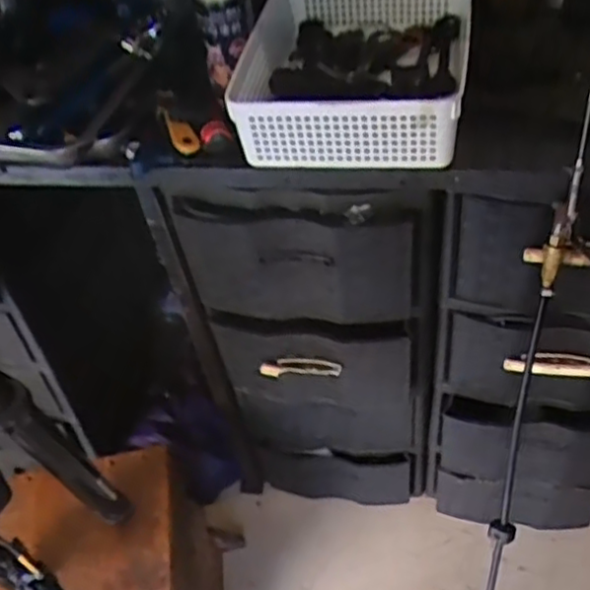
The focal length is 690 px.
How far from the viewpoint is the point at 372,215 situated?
0.820 m

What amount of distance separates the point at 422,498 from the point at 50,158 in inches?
39.78

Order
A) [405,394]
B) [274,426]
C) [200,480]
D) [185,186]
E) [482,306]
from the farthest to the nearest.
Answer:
[200,480] > [274,426] > [405,394] > [482,306] > [185,186]

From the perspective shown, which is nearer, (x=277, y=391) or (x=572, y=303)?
(x=572, y=303)

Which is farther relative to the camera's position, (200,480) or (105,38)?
(200,480)

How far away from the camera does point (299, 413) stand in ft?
3.886

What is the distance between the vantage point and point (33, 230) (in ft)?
4.236

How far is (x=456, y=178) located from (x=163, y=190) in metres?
0.355

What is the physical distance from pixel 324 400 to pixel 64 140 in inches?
22.53

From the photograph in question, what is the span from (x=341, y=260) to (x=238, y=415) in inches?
19.49

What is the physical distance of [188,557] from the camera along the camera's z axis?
3.752 ft

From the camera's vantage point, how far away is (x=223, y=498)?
1.435 m

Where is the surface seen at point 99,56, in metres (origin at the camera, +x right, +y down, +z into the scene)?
(-0.233, -0.284, 0.849)

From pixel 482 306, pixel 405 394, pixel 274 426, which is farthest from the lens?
pixel 274 426

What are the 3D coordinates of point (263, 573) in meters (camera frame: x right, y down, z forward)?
(-0.061, 0.548, 1.339)

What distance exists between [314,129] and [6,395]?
0.423 metres

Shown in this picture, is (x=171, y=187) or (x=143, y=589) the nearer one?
(x=171, y=187)

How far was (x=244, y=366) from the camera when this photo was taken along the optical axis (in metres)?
1.057

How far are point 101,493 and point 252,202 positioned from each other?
0.445m

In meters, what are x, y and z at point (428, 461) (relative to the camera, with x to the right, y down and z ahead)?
(0.263, 0.327, 1.333)

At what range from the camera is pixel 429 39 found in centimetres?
91.9

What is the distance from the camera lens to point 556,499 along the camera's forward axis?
121.1 cm

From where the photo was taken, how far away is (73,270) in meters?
1.353
